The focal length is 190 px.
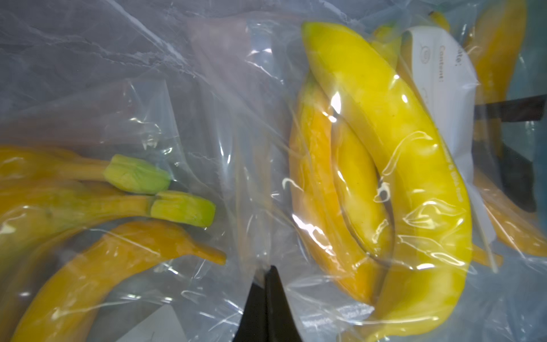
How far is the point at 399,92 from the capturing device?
0.10 m

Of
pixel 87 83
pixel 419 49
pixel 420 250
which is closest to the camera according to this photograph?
pixel 420 250

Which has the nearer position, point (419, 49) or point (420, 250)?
point (420, 250)

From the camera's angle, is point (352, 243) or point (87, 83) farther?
point (87, 83)

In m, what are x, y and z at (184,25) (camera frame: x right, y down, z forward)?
(-0.074, -0.118, 0.169)

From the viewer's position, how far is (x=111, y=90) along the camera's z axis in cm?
15.7

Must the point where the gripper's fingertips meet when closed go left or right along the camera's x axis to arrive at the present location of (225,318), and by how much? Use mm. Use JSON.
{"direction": "left", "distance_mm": 32}

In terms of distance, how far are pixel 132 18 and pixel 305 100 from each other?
0.17m

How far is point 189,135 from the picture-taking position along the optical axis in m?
0.16

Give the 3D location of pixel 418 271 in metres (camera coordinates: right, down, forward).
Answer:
(0.084, 0.054, 0.107)

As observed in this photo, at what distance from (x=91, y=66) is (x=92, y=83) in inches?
0.57

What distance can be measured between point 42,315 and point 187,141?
12.2cm

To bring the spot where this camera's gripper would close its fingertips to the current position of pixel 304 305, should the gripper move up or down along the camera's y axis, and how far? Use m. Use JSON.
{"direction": "down", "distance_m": 0.050}

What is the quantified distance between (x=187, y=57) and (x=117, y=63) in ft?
0.19

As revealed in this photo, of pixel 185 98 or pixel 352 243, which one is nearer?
pixel 352 243

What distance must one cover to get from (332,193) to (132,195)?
125mm

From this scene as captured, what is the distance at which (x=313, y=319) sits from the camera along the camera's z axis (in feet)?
0.49

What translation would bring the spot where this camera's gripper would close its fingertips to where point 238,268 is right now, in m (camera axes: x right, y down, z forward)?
(-0.023, 0.023, 0.055)

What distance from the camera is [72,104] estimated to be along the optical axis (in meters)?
0.15

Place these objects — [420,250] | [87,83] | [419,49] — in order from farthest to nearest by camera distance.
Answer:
[87,83], [419,49], [420,250]

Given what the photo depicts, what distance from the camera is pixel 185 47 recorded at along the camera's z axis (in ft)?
0.55

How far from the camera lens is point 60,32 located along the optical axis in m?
0.16

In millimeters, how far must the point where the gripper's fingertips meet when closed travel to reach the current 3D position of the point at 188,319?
94

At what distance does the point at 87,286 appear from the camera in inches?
4.37

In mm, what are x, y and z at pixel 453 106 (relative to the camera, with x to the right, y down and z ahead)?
(131, -40, 134)

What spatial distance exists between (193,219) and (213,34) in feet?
0.49

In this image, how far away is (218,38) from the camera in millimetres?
170
